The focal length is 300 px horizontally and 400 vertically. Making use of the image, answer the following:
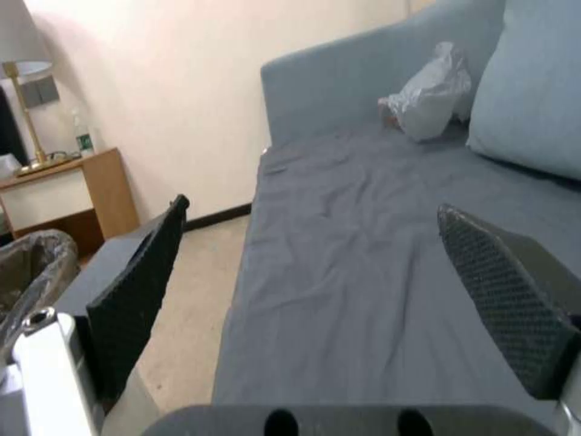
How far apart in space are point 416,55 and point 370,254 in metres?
0.954

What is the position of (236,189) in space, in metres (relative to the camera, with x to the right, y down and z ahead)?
(-0.303, -0.118, 1.629)

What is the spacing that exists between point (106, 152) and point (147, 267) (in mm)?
1574

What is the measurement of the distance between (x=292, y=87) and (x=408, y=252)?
43.56 inches

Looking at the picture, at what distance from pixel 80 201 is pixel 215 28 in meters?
0.842

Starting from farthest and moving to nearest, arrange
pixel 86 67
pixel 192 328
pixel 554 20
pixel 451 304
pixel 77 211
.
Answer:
pixel 86 67, pixel 77 211, pixel 192 328, pixel 554 20, pixel 451 304

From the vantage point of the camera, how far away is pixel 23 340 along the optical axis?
67 millimetres

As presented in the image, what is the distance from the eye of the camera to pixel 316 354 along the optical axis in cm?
28.1

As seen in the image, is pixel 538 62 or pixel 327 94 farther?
pixel 327 94

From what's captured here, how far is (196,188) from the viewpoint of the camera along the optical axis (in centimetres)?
160.6

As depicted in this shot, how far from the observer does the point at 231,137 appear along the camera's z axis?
1538 mm

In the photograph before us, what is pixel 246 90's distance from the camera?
1.474 meters

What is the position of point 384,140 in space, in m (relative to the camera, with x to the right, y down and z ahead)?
(0.288, -0.180, 0.909)

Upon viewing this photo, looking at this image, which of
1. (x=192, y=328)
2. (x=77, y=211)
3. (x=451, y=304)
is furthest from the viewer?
(x=77, y=211)

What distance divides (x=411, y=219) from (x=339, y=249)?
0.415 feet

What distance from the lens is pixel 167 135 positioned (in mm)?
1513

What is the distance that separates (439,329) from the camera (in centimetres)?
27.2

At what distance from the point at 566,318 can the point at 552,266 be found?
1.7 cm

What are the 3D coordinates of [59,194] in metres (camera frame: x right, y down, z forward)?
(-0.984, -0.077, 1.234)

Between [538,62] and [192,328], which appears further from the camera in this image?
[192,328]

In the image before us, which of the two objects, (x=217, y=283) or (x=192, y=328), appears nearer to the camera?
(x=192, y=328)

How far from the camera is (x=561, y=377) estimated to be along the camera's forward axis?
0.238 feet

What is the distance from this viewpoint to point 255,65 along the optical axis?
1.445m
